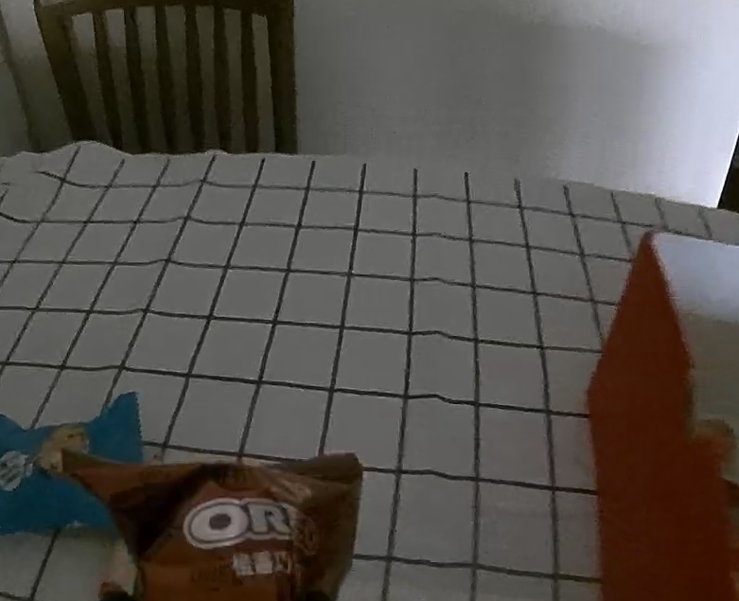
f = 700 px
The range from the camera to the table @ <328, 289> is 0.419 meters.
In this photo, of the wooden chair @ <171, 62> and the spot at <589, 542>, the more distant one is the wooden chair @ <171, 62>.
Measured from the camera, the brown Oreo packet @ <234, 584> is 0.122 meters away.
